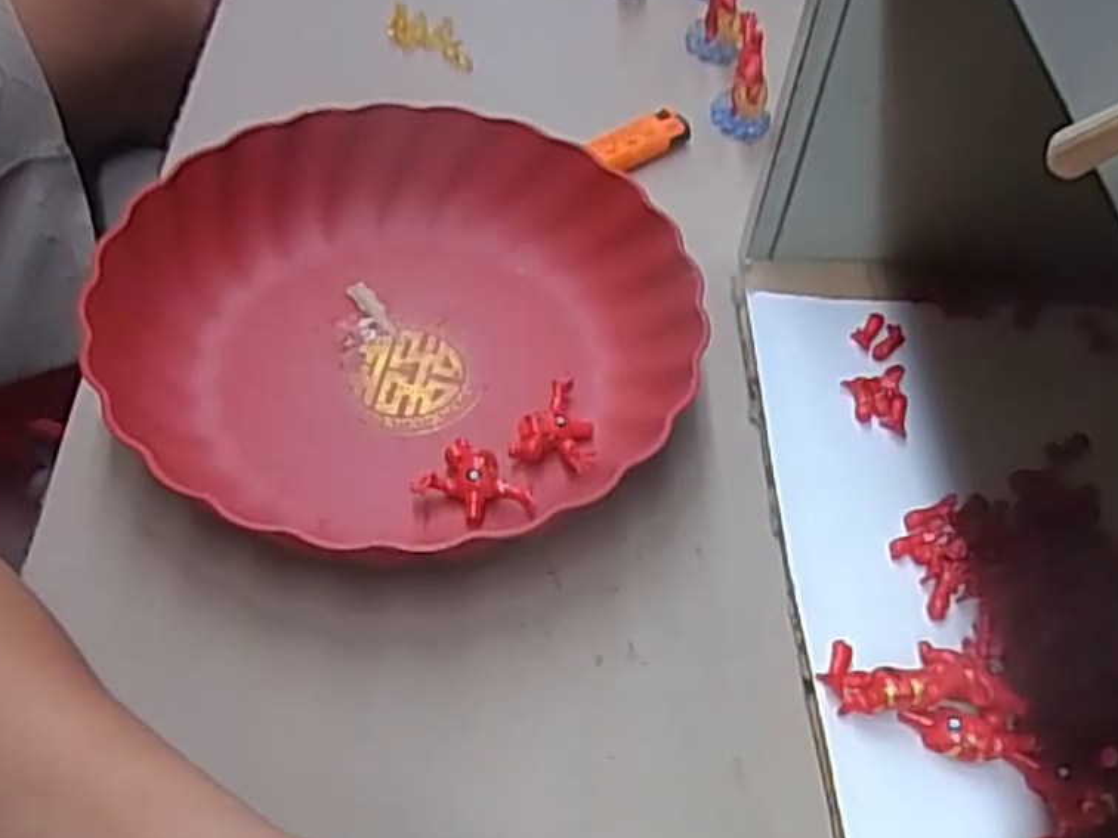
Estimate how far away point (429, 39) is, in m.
0.600
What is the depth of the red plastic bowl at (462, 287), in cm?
44.2
